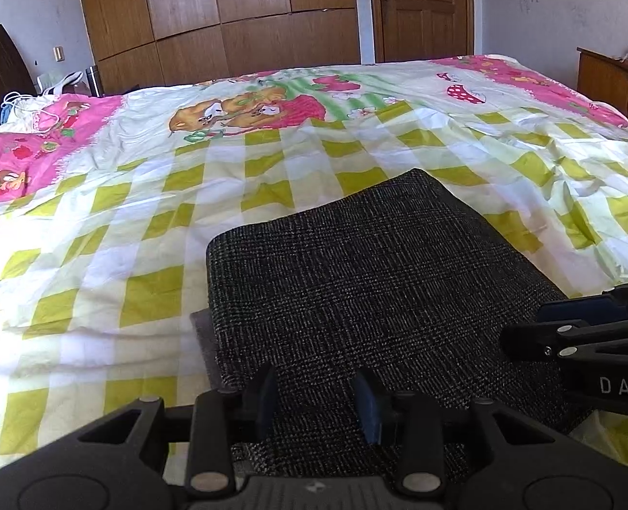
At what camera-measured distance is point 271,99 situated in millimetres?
761

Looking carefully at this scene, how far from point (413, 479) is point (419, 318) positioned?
0.495 ft

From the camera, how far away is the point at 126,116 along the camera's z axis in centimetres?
88.3

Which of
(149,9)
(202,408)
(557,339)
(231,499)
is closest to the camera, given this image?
(231,499)

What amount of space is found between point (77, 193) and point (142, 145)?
23.1cm

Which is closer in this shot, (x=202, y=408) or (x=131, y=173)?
(x=202, y=408)

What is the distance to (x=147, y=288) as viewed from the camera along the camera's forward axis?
0.29 meters

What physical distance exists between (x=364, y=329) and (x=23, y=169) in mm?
835

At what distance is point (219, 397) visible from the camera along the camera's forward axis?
9.3 cm

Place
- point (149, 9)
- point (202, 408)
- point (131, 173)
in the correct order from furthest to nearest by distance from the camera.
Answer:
point (149, 9), point (131, 173), point (202, 408)

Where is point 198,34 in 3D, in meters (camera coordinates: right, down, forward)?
(-0.715, -1.413, 1.901)

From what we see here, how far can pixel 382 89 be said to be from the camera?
74.9 centimetres

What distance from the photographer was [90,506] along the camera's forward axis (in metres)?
0.04

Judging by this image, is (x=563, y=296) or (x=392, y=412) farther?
(x=563, y=296)

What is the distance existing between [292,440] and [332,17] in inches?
97.35

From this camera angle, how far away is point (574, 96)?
0.84 meters

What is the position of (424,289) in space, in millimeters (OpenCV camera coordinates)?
(68, 21, 217)

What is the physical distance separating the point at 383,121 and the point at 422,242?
0.38m

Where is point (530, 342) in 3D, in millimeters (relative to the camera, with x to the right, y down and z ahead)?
(105, 40, 148)

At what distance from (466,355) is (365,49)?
9.738ft

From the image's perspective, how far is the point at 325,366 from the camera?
0.17 m

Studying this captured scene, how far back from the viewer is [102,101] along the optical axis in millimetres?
1028

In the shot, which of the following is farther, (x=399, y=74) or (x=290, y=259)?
(x=399, y=74)
